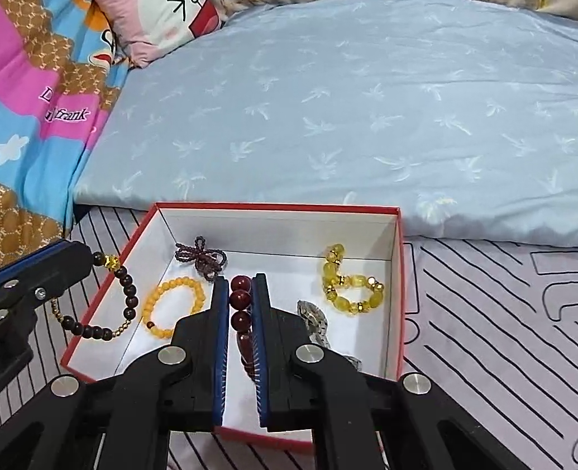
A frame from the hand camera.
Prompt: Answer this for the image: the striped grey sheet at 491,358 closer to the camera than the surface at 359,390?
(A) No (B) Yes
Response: (A) No

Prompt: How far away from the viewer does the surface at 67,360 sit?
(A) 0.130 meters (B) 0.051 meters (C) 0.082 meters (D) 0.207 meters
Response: (D) 0.207 meters

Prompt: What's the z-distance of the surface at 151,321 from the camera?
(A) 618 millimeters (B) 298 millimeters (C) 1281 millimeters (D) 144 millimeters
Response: (B) 298 millimeters

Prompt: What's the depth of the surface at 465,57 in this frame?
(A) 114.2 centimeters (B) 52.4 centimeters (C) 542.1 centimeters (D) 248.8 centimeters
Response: (B) 52.4 centimeters

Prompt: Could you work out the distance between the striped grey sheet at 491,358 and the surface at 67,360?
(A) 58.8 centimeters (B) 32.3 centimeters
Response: (B) 32.3 centimeters

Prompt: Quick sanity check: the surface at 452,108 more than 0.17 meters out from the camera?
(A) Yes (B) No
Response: (A) Yes

